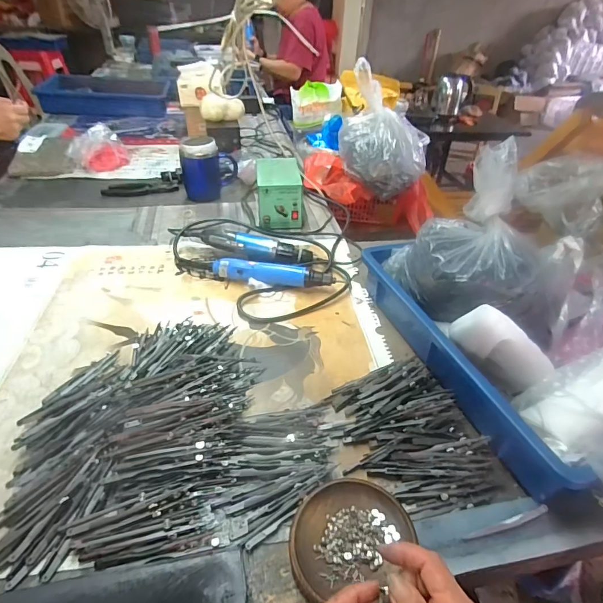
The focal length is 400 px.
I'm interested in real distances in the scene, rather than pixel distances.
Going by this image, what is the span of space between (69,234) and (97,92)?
3.257ft

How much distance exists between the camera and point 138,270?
0.714 metres

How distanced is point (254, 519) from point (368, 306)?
0.381m

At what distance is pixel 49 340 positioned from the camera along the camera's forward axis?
0.570 m

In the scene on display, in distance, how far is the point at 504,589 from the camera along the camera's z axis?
0.886m

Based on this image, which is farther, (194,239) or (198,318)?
(194,239)

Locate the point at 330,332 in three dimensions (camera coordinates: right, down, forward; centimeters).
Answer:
(4.5, 4.9, 60.7)

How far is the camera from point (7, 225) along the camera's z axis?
0.818 meters

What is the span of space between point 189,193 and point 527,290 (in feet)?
2.480

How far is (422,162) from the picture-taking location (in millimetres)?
1004

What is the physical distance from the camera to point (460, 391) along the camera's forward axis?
0.488 m

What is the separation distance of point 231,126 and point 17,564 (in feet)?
3.476

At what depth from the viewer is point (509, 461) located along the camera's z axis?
438 millimetres

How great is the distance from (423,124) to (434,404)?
6.695 feet

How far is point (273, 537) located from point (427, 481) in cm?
16.7

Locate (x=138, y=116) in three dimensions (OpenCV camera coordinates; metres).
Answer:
(-0.569, -0.646, 1.430)

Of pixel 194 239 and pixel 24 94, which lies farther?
pixel 24 94

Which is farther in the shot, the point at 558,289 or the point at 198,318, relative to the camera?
the point at 198,318

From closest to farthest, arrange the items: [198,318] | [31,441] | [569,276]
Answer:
[31,441]
[569,276]
[198,318]

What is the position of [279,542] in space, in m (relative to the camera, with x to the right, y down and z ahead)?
(-0.021, 0.231, 0.375)

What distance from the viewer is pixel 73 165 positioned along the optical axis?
1.034 m

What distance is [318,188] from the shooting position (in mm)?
990

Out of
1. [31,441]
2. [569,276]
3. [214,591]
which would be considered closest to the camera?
[214,591]
